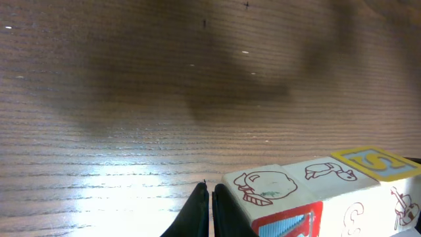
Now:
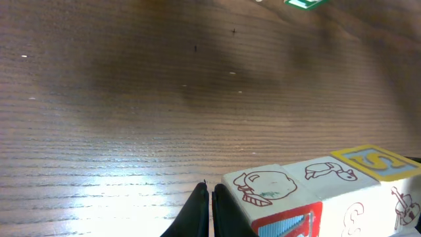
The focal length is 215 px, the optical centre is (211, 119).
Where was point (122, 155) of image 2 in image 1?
[124, 142]
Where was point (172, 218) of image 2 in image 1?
[178, 211]
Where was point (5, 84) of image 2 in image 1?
out of view
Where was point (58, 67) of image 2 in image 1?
[48, 41]
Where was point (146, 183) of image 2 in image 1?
[150, 173]
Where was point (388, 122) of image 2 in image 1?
[409, 110]
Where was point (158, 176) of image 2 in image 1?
[163, 166]
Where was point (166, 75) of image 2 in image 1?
[171, 53]
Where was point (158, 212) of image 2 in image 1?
[164, 205]
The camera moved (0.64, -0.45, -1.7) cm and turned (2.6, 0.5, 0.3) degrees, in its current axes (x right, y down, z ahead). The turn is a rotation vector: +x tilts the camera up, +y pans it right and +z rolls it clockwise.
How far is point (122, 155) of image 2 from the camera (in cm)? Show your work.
In image 1: (124, 142)
Lens distortion: small
Without the rotation = (124, 142) rotated by (-2.6, -0.5, -0.3) degrees = (121, 152)
Parallax in y = 152 − 155 = -3 px, too small to triangulate
Estimated depth ≈ 15.9 cm
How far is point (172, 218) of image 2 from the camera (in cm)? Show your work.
In image 1: (178, 211)
Lens distortion: small
Without the rotation = (178, 211) rotated by (-2.6, -0.5, -0.3) degrees = (176, 223)
Parallax in y = 223 − 218 = 5 px, too small to triangulate
Estimated depth ≈ 17.7 cm
